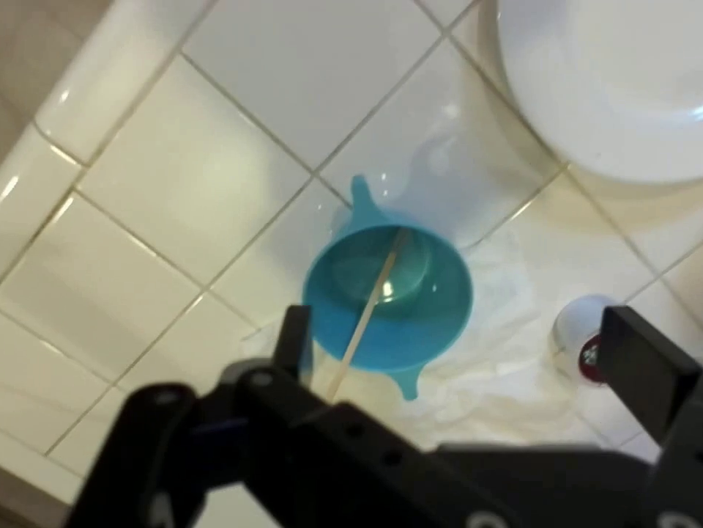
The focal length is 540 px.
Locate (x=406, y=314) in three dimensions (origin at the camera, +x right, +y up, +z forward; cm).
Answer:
(3.7, -3.4, 36.0)

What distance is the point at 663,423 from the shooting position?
0.418ft

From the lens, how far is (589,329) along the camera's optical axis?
1.179ft

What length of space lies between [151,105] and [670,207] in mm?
335

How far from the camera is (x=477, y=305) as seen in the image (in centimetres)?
37.5

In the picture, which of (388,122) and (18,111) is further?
(18,111)

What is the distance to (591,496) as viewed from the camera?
84mm

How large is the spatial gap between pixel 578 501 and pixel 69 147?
33.9 cm

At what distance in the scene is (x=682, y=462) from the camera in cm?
8.2

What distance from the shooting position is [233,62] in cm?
31.0

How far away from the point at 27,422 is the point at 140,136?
0.831 ft

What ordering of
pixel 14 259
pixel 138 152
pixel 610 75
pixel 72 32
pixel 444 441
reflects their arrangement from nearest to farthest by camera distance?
pixel 610 75 < pixel 138 152 < pixel 14 259 < pixel 444 441 < pixel 72 32

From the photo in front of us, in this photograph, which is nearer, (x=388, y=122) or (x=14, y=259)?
(x=388, y=122)

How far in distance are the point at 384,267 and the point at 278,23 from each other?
16.1 cm

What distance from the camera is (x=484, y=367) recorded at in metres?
0.401

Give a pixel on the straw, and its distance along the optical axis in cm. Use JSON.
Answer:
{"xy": [372, 303], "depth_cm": 35.9}

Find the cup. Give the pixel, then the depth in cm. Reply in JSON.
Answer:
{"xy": [458, 324], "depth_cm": 31.7}

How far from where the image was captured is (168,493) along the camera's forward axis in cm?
8.6

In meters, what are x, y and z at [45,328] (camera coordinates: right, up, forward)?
(-0.218, -0.046, 0.385)
